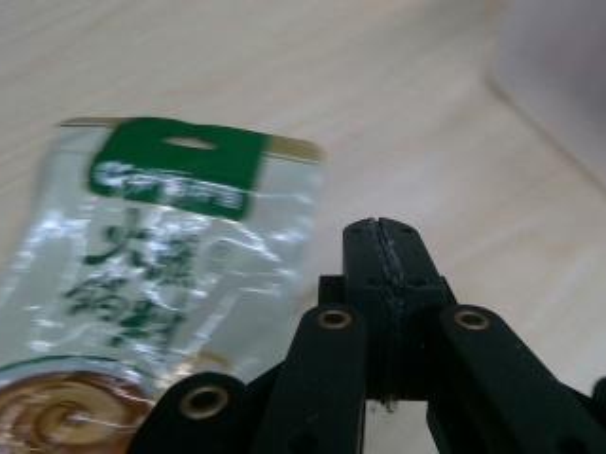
lens-to-pixel (93, 140) distance (inches) ... 8.0
sensor-to-green snack packet @ (152, 275) distance (inches) ... 6.9
which nearer pixel (72, 212) vs pixel (17, 53) ... pixel (72, 212)
pixel (574, 42) z-depth (inches) ... 7.3
deeper object, pixel (12, 159) vs pixel (483, 335) ... pixel (12, 159)
pixel (167, 398) depth from viewpoint (inches) ... 2.4
